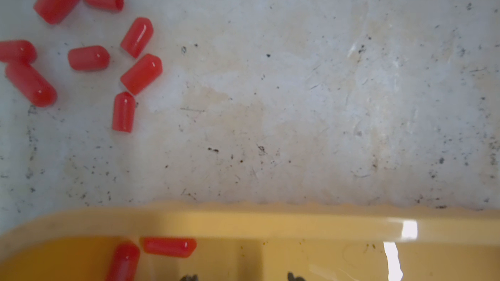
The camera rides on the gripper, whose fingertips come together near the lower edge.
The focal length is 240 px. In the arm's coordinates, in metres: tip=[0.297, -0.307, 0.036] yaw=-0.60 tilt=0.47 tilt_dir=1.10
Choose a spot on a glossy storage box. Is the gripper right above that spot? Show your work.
Glossy storage box: pixel (418, 277)
Going straight down, the gripper lands at: (235, 256)
Offset right in the picture ~ 0.086 m
Offset up in the picture ~ -0.008 m
Picture right, in the arm's axes = (cos(yaw), sin(yaw)) = (cos(-0.60), sin(-0.60)) = (0.825, -0.565)
Picture up, in the arm's axes = (-sin(yaw), cos(yaw)) = (0.565, 0.825)
Move = offset right * picture right + offset up * picture up = 0.086 * (0.825, -0.565) + (-0.008) * (0.565, 0.825) = (0.066, -0.055) m
Target = tip + move = (0.297, -0.307) + (0.066, -0.055) = (0.363, -0.362) m
Distance to move = sqrt(0.066**2 + (-0.055)**2) = 0.086 m
Lined up (within 0.02 m)? 0.086 >= 0.02, so no
